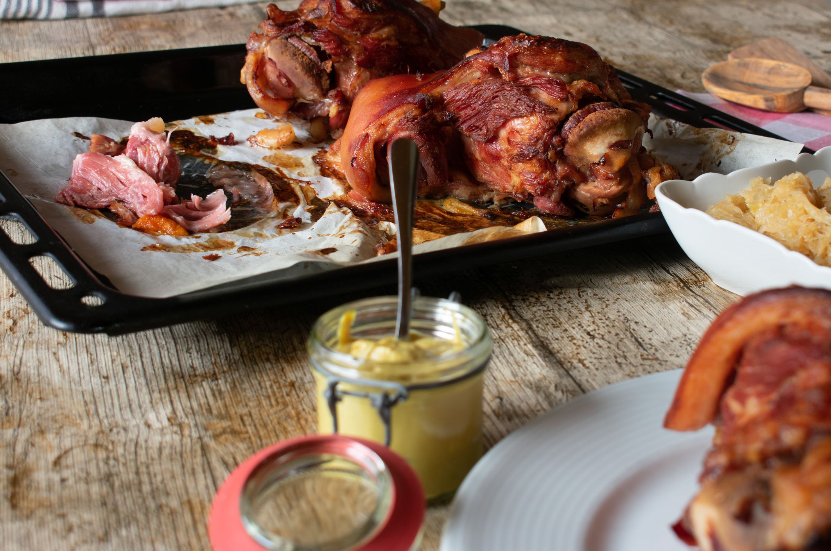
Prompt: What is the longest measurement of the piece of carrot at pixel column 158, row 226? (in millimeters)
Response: 33

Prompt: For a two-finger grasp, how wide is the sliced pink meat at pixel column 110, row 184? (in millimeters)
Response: 33

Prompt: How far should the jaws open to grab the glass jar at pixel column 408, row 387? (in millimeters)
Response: 74

